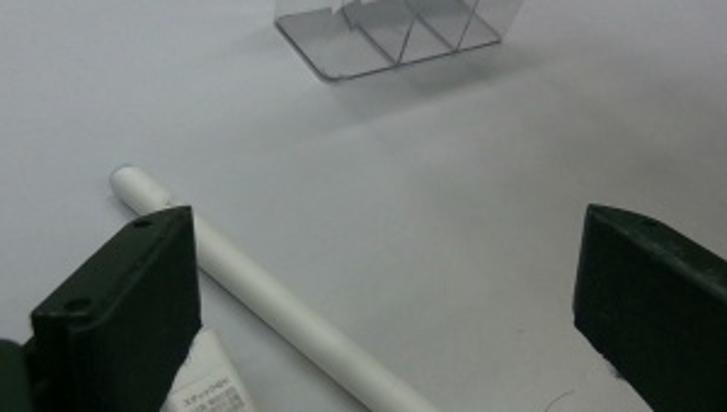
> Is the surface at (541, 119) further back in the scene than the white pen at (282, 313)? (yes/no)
Yes.
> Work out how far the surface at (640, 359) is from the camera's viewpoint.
Approximately 8.3 centimeters.
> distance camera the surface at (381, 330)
Approximately 17.4 centimeters.
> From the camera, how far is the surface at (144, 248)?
Approximately 7.8 centimeters.
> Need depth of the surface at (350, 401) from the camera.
Approximately 15.7 centimeters.
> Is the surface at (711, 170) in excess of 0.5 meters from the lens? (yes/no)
No.
